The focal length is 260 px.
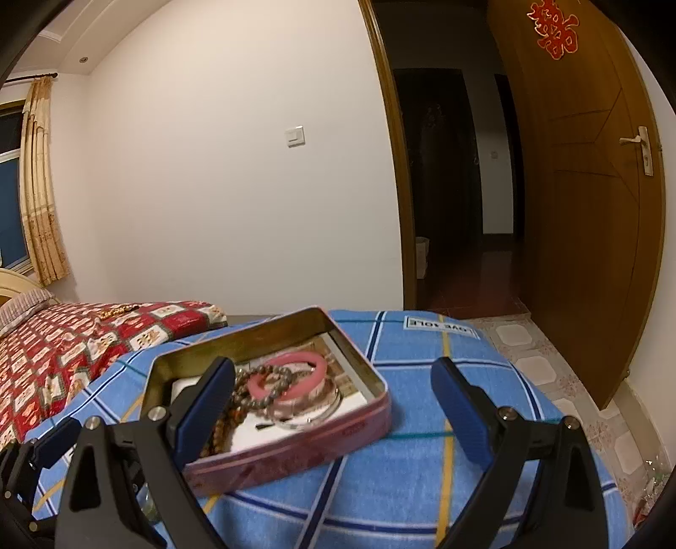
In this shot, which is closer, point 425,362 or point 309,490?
point 309,490

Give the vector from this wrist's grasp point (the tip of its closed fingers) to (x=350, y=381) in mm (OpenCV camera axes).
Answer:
(19, 52, 106)

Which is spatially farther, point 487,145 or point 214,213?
point 487,145

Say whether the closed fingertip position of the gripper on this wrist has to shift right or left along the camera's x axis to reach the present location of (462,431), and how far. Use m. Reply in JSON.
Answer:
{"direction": "right", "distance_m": 0.046}

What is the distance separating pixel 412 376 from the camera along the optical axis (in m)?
0.22

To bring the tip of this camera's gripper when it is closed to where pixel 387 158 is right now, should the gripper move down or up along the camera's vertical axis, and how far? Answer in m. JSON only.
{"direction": "up", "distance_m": 0.640}

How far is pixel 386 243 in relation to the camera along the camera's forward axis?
1.25 metres

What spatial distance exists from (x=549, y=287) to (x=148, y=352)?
1.60m

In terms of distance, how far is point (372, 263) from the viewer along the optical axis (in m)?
1.30

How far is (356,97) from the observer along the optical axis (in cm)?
97.4

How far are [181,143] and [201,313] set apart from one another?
1274 millimetres

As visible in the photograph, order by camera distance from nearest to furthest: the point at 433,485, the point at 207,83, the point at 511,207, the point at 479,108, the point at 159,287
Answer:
1. the point at 433,485
2. the point at 207,83
3. the point at 159,287
4. the point at 479,108
5. the point at 511,207

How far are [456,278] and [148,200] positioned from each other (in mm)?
2367

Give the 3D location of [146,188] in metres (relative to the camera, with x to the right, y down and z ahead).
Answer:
(-1.232, -0.674, 1.325)

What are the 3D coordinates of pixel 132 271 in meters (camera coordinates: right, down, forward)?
(-1.574, -0.136, 1.622)

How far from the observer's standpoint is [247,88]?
1.02 meters

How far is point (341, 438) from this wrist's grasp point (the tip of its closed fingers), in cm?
7.2

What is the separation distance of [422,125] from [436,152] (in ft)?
1.08

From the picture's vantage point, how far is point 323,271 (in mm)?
1364

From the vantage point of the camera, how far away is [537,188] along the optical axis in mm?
1000

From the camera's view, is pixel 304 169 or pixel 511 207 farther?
pixel 511 207

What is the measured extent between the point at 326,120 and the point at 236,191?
599mm

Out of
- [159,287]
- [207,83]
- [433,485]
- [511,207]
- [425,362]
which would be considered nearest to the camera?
[433,485]

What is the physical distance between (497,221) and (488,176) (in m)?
0.54

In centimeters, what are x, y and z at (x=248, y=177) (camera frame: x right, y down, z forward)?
(-42.5, -57.9, 122.0)

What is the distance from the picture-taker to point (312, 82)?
970 mm

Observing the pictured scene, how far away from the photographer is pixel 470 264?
217.5cm
